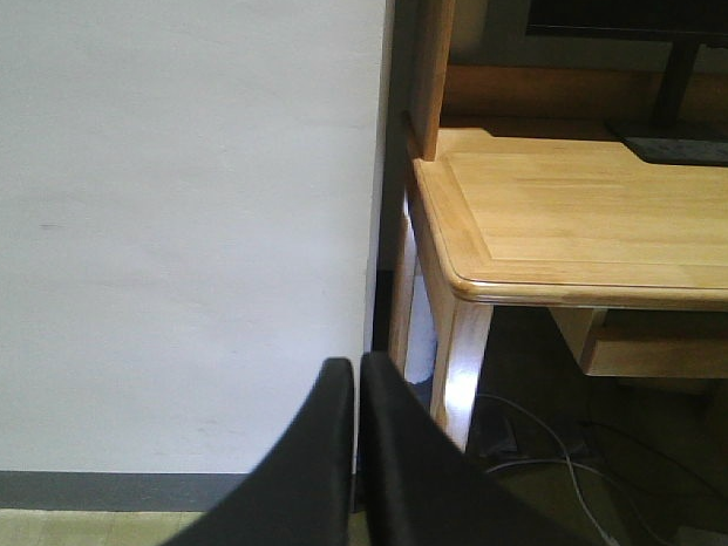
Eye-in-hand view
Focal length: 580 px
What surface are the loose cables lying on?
The floor
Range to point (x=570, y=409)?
145.0 cm
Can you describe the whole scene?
A large, plain white panel or wall fills the left side, and a light wooden desk with a dark monitor stand on it is on the right. Cables lie on the floor beneath the desk. Dark, blurred gripper fingers reach up from the bottom of the view.
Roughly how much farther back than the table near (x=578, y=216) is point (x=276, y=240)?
12.3 cm
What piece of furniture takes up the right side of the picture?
A wooden desk
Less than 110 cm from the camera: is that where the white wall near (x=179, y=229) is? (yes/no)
Yes
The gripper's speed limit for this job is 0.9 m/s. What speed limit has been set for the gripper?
The gripper's speed limit is 0.9 m/s.
